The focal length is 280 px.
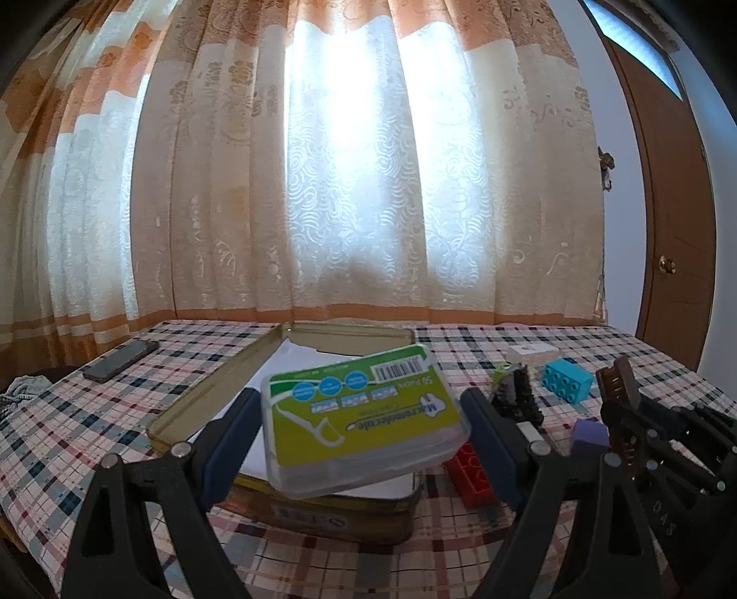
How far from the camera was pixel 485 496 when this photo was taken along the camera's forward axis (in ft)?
0.490

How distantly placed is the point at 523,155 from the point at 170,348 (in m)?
0.803

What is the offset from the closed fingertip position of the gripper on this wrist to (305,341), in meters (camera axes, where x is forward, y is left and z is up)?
(0.298, 0.084, -0.005)

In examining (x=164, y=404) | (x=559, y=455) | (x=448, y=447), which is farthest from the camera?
(x=164, y=404)

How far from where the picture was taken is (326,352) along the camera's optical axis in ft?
1.389

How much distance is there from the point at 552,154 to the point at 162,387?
0.837m

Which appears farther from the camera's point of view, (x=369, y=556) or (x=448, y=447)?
(x=369, y=556)

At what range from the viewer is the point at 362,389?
0.110m

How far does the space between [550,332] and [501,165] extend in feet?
1.221

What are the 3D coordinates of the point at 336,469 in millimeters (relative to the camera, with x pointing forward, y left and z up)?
(88, 8, -54)

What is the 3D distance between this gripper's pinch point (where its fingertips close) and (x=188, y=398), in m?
0.178

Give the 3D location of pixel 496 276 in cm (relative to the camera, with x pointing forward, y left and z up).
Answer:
(55.0, -29.2, 8.3)

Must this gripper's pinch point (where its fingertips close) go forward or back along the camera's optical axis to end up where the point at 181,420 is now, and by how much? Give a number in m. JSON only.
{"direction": "forward", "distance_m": 0.068}

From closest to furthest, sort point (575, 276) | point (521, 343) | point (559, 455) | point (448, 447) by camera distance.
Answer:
point (559, 455), point (448, 447), point (521, 343), point (575, 276)

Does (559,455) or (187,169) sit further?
(187,169)

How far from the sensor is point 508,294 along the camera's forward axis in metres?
0.556

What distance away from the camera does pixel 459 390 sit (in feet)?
1.063

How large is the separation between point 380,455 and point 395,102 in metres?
0.578

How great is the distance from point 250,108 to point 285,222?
284mm

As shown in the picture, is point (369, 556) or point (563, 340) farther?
point (563, 340)

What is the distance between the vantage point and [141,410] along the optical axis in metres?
0.246

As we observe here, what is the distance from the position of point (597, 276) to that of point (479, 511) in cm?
67.0

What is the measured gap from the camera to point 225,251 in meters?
0.549

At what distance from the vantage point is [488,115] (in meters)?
0.441

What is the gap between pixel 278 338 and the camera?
16.12 inches

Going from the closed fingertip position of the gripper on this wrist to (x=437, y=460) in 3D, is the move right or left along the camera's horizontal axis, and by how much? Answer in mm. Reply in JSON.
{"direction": "right", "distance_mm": 29}

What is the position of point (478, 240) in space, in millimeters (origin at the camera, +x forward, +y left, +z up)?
(512, -235, 149)
